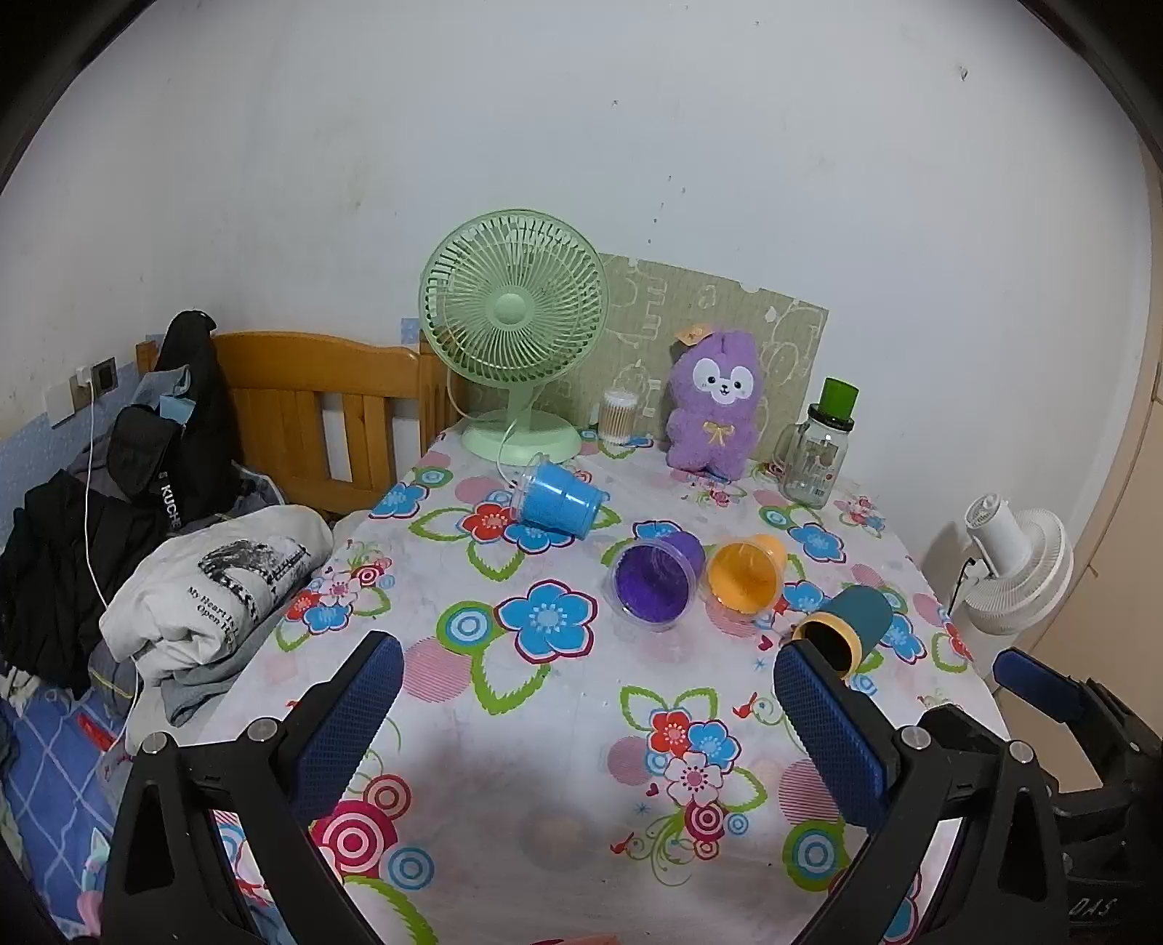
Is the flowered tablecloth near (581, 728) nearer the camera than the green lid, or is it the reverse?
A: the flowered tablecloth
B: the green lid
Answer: A
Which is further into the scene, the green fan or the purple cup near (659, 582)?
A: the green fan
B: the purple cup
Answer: A
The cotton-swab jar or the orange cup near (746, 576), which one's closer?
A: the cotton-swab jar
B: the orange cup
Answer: B
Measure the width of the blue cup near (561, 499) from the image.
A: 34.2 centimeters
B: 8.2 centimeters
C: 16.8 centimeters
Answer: B
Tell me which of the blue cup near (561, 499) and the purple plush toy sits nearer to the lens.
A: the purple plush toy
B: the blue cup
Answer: B
